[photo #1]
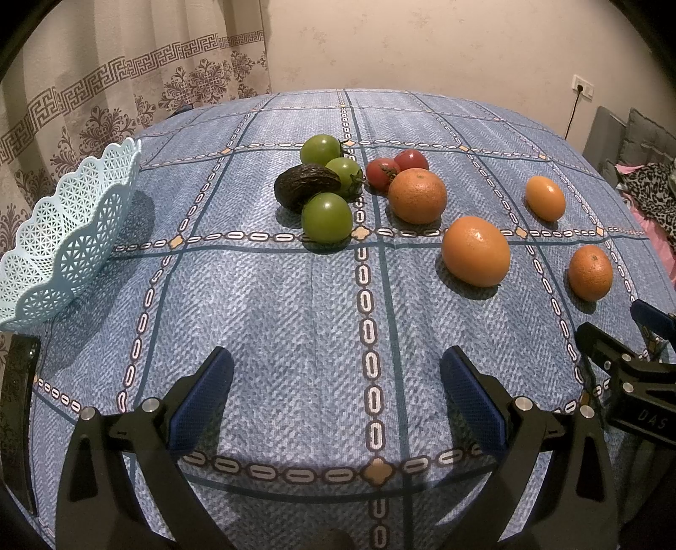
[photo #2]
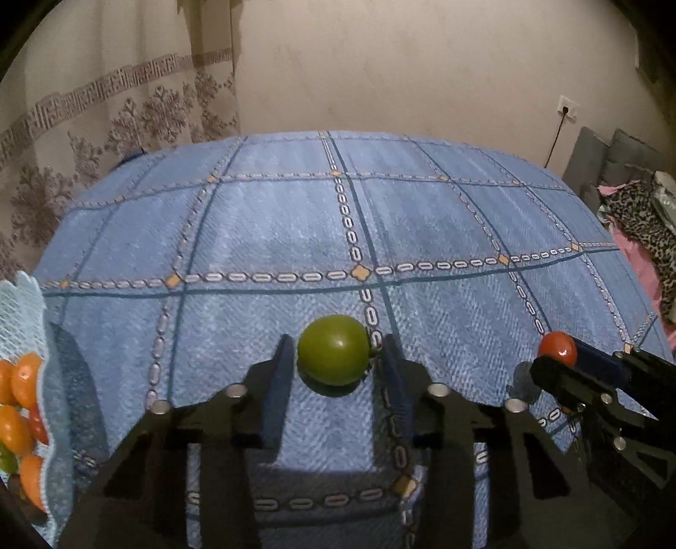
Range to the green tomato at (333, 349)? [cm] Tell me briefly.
10.7 cm.
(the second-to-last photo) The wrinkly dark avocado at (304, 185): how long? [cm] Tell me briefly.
Roughly 3.8 cm.
